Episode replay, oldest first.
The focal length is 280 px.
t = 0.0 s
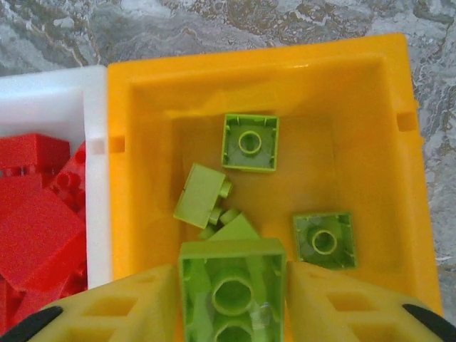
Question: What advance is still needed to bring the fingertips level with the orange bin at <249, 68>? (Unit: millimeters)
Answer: Roughly 48 mm

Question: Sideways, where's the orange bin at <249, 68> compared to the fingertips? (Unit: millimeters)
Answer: Right: 7 mm

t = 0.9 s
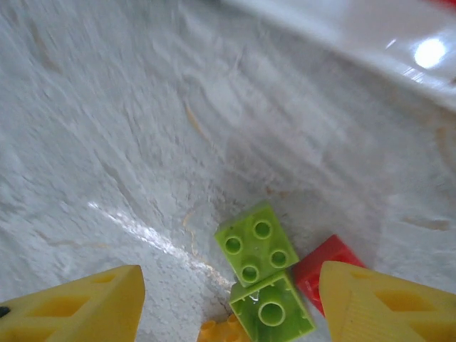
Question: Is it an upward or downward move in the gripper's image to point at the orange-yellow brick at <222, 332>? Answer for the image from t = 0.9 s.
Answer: Down

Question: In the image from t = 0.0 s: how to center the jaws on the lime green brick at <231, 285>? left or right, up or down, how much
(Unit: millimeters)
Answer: Left: 0 mm, down: 2 mm

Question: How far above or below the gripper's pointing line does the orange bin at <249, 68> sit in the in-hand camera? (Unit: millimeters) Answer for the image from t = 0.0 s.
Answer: Up: 62 mm

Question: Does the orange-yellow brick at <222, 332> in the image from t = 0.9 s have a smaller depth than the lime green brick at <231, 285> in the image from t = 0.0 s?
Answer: No

